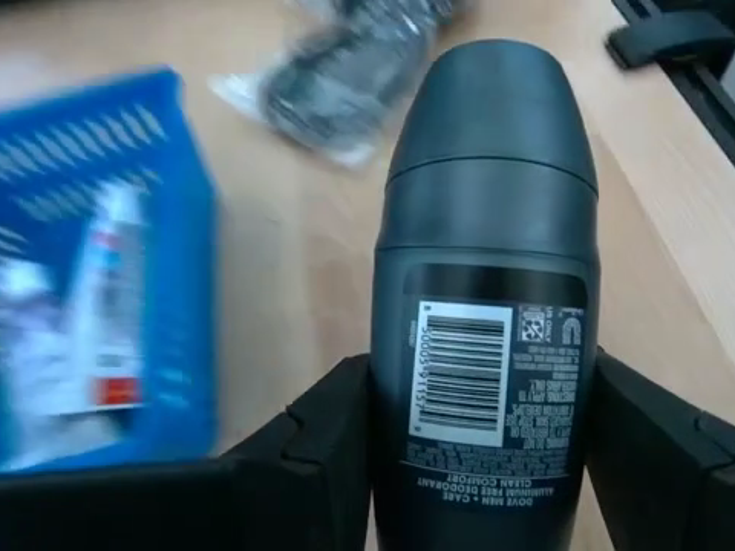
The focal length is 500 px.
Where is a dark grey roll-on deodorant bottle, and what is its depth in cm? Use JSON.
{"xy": [484, 262], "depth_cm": 8.0}
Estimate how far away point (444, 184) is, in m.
0.085
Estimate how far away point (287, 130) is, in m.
0.247
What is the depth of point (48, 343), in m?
0.181
